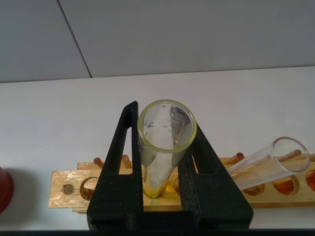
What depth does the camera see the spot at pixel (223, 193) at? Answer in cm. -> The camera is 7.6 cm from the spot at pixel (223, 193).
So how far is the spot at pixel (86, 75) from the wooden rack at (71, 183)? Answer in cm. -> 21.9 cm
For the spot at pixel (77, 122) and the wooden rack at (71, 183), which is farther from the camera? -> Looks like the spot at pixel (77, 122).
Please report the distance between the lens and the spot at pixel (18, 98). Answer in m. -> Around 0.353 m.
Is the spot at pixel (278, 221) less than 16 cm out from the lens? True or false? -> False
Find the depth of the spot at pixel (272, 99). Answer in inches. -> About 13.8 in from the camera.
